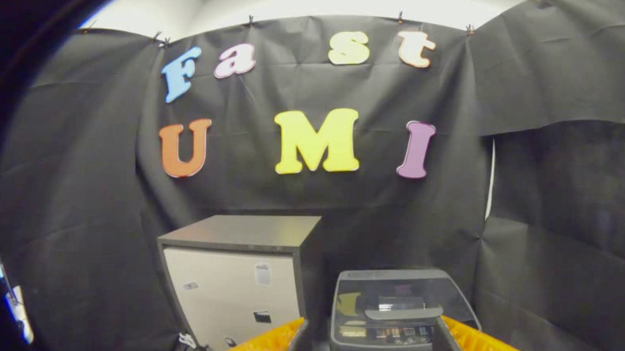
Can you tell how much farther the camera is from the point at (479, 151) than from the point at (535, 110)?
35.0 cm

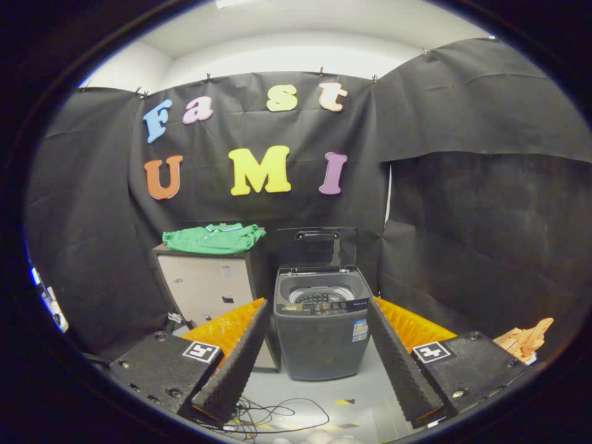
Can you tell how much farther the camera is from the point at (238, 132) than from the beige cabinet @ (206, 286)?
45.4 cm

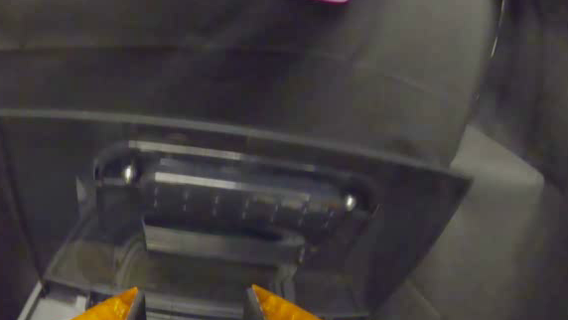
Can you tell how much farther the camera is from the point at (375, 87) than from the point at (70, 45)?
14.2 cm

